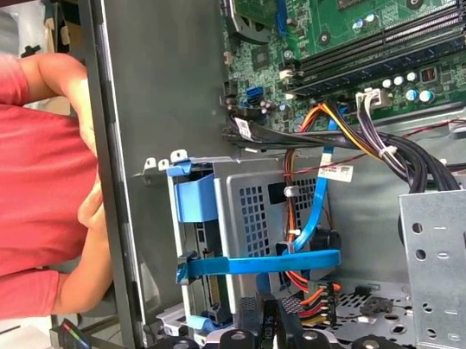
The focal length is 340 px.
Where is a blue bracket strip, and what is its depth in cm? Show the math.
Location: (194, 268)
Opposite edges: (177, 270), (338, 251)
Apparent size = sqrt((338 - 177)**2 + (270 - 251)**2) = 162 px
Real size ~ 8.6 cm
Depth = focal length * real size / apparent size = 340 * 8.6 / 162 = 18.0 cm
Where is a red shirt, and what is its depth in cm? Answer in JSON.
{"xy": [33, 166], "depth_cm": 67.8}
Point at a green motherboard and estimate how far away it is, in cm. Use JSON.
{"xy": [328, 51], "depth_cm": 29.5}
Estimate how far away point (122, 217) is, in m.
0.26
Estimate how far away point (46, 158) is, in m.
0.70
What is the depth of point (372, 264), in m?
0.31
